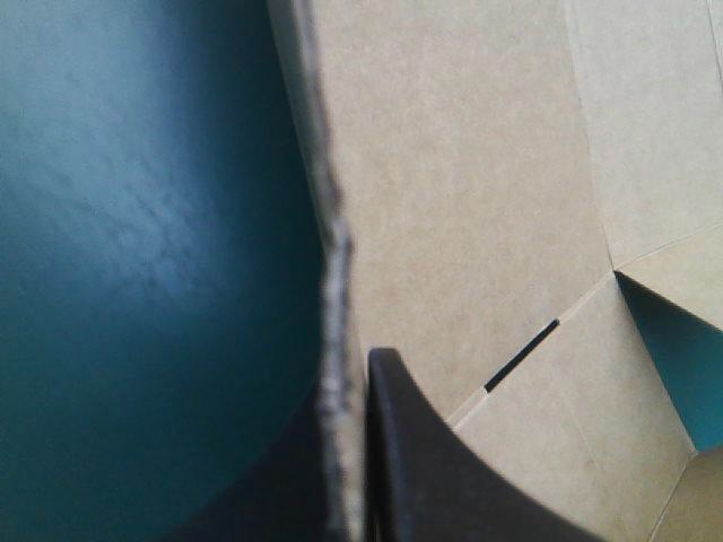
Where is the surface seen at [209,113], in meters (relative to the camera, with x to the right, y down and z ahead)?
(-0.063, -0.056, 0.240)

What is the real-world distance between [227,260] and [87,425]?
8.3cm

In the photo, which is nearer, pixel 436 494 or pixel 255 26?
pixel 436 494

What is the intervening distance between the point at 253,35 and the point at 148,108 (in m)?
0.057

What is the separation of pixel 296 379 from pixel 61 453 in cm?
9.3

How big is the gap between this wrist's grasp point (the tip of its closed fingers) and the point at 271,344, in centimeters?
12.8

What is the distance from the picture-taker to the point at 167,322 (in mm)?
229

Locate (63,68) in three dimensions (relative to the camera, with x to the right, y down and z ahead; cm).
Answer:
(-11.6, -6.9, 22.3)

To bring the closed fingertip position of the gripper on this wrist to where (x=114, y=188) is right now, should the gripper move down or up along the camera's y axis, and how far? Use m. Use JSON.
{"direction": "up", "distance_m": 0.054}

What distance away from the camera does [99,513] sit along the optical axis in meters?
0.217

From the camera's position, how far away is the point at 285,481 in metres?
0.071

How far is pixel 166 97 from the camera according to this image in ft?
0.771

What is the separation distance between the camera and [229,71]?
244mm

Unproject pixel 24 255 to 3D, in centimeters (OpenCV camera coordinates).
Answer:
(-12.8, 0.5, 21.6)

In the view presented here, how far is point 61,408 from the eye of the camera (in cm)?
21.7

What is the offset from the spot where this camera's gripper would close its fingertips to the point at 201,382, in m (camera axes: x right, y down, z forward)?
(-0.066, 0.026, 0.112)

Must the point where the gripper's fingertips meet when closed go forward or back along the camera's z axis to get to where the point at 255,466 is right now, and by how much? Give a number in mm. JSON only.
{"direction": "back", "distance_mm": 45}

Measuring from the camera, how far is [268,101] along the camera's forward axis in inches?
9.79

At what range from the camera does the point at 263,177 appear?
0.805ft

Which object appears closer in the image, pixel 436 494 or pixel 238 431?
pixel 436 494

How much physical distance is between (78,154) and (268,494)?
196 millimetres

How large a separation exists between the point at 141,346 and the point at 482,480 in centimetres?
18.7

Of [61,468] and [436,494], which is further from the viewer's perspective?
[61,468]

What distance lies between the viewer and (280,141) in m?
0.249

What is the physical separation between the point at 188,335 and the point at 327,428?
161 millimetres
